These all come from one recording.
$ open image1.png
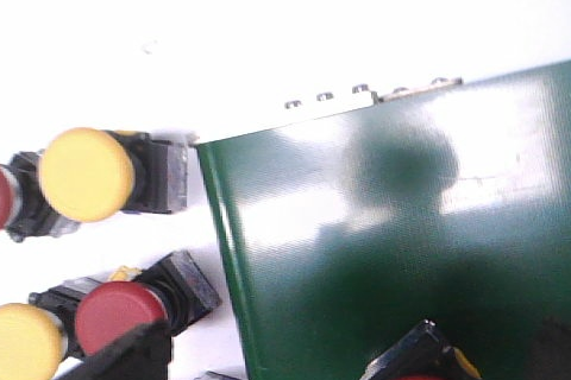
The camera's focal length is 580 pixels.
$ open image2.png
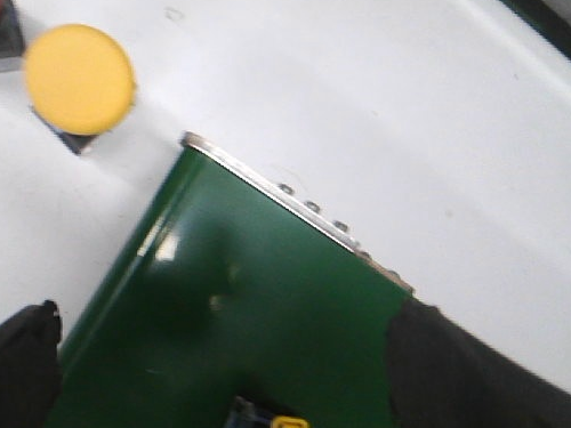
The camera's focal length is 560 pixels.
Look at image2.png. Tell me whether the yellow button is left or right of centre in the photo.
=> left
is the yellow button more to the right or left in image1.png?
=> left
